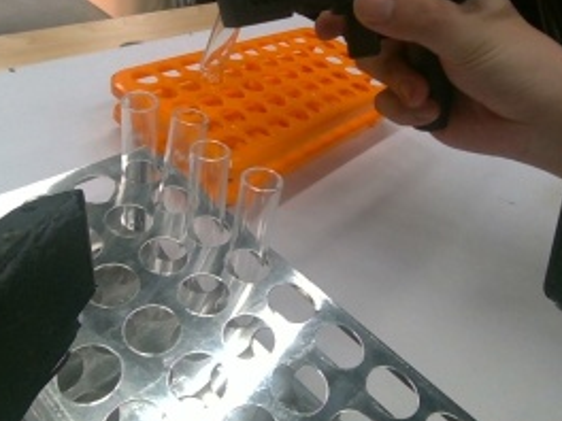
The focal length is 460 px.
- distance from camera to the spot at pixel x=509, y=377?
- 26.8 centimeters
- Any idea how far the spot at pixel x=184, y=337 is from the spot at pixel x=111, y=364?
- 2.4 centimeters
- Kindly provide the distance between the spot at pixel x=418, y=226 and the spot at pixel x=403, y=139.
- 12.5 centimeters
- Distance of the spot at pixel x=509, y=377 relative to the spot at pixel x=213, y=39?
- 25.9 centimeters
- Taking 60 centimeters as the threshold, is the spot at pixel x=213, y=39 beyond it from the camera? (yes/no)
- No
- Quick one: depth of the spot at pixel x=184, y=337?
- 15.6 centimeters
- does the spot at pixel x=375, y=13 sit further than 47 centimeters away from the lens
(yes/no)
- No
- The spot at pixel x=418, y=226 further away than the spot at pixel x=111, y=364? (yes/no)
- Yes
